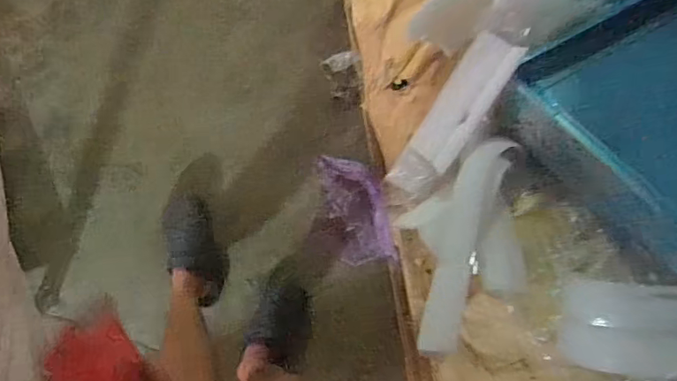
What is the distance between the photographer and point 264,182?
1.22 metres

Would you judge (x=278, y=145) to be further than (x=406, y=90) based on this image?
Yes

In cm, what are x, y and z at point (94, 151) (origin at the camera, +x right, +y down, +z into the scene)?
(-56.4, -9.0, 110.7)

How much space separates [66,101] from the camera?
3.537 feet

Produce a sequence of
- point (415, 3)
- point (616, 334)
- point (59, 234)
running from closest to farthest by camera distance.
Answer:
point (616, 334) → point (415, 3) → point (59, 234)

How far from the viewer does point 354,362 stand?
4.152 feet

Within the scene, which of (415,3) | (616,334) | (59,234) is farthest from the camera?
(59,234)

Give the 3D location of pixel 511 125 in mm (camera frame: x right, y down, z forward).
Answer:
(275, -104, 865)

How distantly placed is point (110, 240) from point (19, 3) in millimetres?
556

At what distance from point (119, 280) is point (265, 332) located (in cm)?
37.2

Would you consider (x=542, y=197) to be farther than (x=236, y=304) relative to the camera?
No

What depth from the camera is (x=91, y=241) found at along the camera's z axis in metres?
1.12

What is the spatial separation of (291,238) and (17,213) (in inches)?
24.96

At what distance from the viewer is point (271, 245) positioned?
4.028 feet

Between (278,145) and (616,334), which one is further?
(278,145)

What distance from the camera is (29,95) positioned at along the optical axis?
104.5 centimetres

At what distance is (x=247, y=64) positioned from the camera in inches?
47.51

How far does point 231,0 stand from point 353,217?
1.936ft

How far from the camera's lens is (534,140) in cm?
83.9

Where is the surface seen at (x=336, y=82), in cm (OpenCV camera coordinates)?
(-0.9, -25.1, 119.2)

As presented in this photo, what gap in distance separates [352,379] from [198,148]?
0.68 meters

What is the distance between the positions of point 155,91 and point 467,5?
0.70 m

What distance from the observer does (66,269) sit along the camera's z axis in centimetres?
110.4
